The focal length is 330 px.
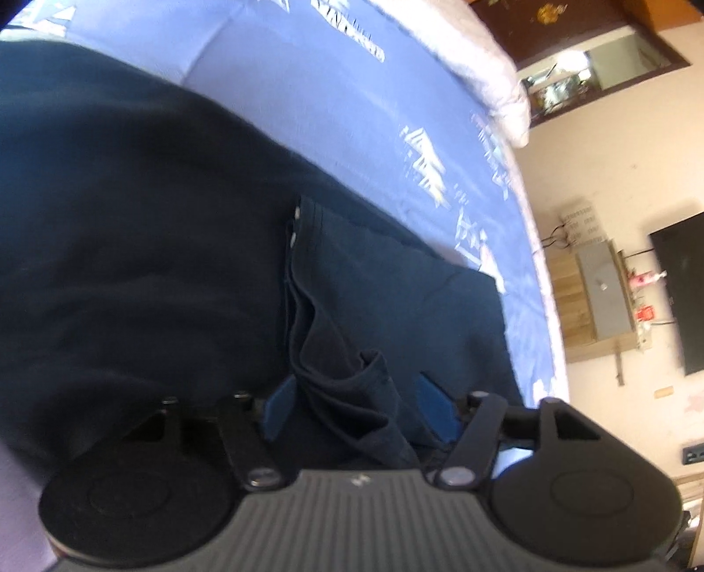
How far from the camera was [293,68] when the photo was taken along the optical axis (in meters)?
0.264

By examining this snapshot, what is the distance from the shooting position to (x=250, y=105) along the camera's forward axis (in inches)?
8.34

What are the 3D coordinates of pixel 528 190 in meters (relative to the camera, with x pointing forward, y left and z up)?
(1.695, -0.981, 0.658)

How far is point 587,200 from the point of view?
1.408 metres

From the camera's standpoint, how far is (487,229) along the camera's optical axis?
1.638ft

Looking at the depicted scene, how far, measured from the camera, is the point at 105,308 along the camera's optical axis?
111 millimetres

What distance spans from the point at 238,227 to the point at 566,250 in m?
1.725

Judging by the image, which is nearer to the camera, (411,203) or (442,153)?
(411,203)

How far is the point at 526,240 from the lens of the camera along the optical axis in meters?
0.667

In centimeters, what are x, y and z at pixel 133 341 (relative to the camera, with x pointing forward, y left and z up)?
(11.8, 9.9, -1.7)

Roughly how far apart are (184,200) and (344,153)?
174 mm

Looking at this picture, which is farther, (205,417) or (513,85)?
(513,85)

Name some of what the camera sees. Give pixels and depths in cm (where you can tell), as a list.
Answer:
- wall TV (682, 290)
- dark wardrobe (531, 28)
- white quilt (497, 66): 66.7 cm
- blue printed bedsheet (335, 101): 29.6 cm
- wooden shelf (589, 298): 103.6 cm

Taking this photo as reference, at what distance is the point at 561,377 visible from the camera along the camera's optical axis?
0.595 meters

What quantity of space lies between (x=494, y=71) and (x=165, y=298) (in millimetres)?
934

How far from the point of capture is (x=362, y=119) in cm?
32.5

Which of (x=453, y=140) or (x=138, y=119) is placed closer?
(x=138, y=119)

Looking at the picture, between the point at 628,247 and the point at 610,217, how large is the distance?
193 millimetres
